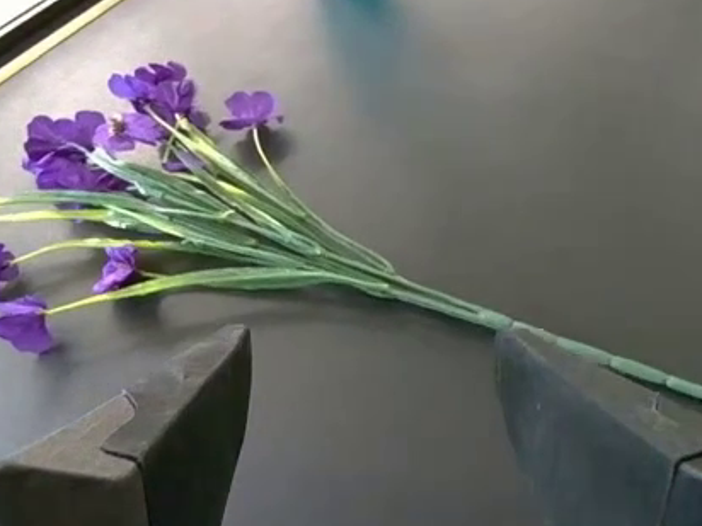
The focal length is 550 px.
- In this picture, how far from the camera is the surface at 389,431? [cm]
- Its depth is about 22.0 cm.
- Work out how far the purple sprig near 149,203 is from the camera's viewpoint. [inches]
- Roughly 11.1 in.
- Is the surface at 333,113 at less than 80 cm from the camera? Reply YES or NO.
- YES
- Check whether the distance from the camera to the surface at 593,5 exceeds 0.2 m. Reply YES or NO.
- YES
